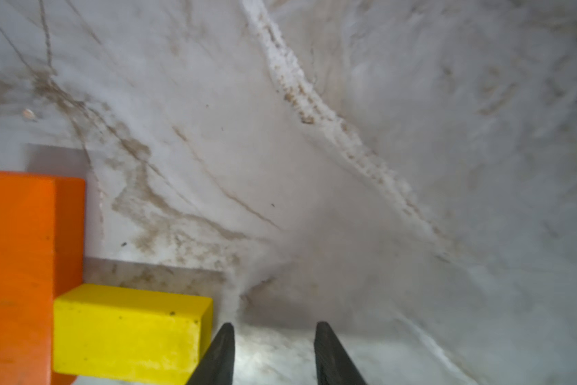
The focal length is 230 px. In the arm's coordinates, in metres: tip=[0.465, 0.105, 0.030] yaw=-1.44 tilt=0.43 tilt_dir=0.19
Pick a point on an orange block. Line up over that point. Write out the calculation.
Orange block: pixel (33, 206)
Spot straight below the gripper: (277, 322)
Offset right in the picture ≈ -0.094 m
Offset up in the picture ≈ 0.049 m
Picture right, in the arm's axes = (cos(yaw), sin(yaw)) = (cos(-1.44), sin(-1.44)) = (0.130, -0.991)
Picture up, in the arm's axes = (-sin(yaw), cos(yaw)) = (0.991, 0.130)
Move = offset right · picture right + offset up · picture up = -0.094 · (0.130, -0.991) + 0.049 · (0.991, 0.130) = (0.036, 0.100) m
New position = tip + move = (0.465, 0.105) + (0.036, 0.100) = (0.501, 0.205) m
Length of the move = √(0.036² + 0.100²) = 0.106 m
Lined up before the move (within 0.02 m)? 0.106 ≥ 0.02, so no
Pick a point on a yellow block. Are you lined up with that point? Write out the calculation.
Yellow block: pixel (135, 335)
Spot straight below the gripper: (277, 322)
Offset right in the picture ≈ -0.057 m
Offset up in the picture ≈ 0.000 m
Picture right, in the arm's axes = (cos(yaw), sin(yaw)) = (cos(-1.44), sin(-1.44)) = (0.130, -0.991)
Picture up, in the arm's axes = (-sin(yaw), cos(yaw)) = (0.991, 0.130)
Move = offset right · picture right + offset up · picture up = -0.057 · (0.130, -0.991) + 0.000 · (0.991, 0.130) = (-0.007, 0.056) m
New position = tip + move = (0.465, 0.105) + (-0.007, 0.056) = (0.458, 0.161) m
Length of the move = √((-0.007)² + 0.056²) = 0.056 m
Lined up (within 0.02 m)? 0.056 ≥ 0.02, so no
